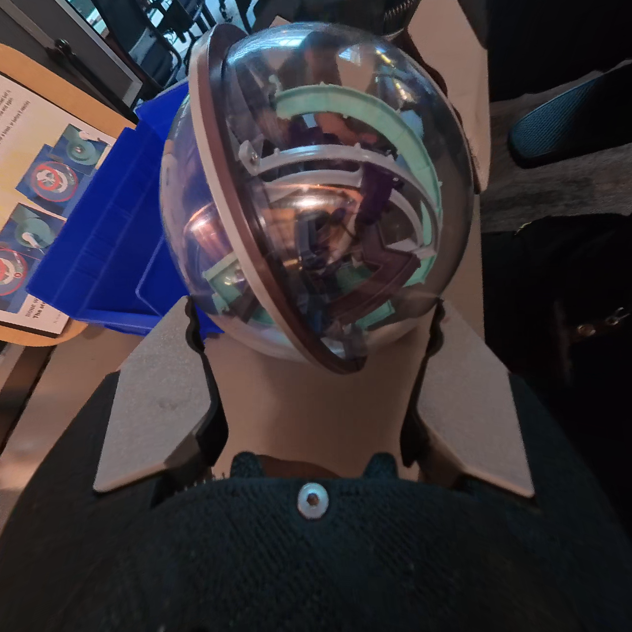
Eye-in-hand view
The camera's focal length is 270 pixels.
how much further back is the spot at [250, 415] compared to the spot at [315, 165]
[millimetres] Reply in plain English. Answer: Approximately 144 mm.
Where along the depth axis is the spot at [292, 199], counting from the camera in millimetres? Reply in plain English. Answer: Its depth is about 82 mm.
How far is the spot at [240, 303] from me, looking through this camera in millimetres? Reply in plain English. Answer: Its depth is about 93 mm.
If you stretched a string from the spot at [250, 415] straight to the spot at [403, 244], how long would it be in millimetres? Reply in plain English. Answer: It comes to 196 mm.
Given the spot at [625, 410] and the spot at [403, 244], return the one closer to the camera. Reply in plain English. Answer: That would be the spot at [403, 244].
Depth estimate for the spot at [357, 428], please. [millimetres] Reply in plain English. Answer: Maybe 187 mm.
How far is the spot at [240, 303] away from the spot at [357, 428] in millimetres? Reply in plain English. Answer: Estimated: 138 mm.
